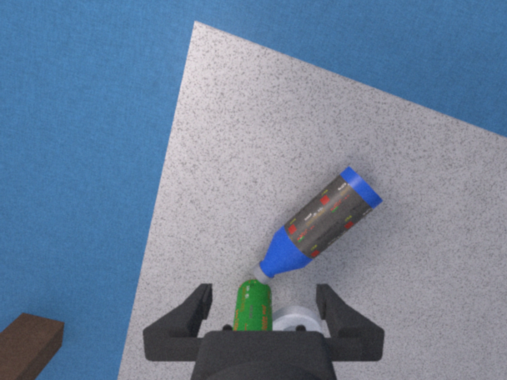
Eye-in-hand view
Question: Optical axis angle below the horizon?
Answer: 70°

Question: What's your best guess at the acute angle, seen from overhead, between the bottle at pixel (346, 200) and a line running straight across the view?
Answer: 47°

